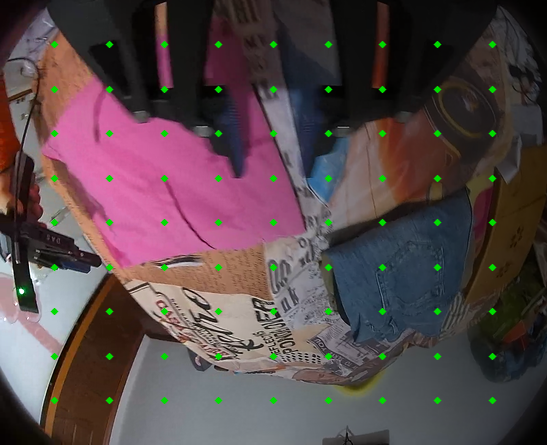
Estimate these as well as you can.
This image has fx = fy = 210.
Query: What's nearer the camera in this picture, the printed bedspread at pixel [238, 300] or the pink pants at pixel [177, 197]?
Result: Between the printed bedspread at pixel [238, 300] and the pink pants at pixel [177, 197], the one more in the foreground is the pink pants.
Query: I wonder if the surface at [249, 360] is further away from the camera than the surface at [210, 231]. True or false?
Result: True.
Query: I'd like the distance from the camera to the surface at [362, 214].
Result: The distance between the lens and the surface at [362, 214] is 24 cm.
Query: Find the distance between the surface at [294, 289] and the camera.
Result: Relative to the camera, the surface at [294, 289] sits at a depth of 32 cm.
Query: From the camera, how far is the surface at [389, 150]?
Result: Along the camera's viewing axis, the surface at [389, 150] is 19 cm out.
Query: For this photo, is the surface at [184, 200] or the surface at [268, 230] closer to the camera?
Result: Comparing how far the surface at [184, 200] and the surface at [268, 230] are from the camera, the nearer is the surface at [184, 200].
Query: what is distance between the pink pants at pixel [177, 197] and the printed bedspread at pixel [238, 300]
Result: The 3D distance between the pink pants at pixel [177, 197] and the printed bedspread at pixel [238, 300] comes to 21 cm.
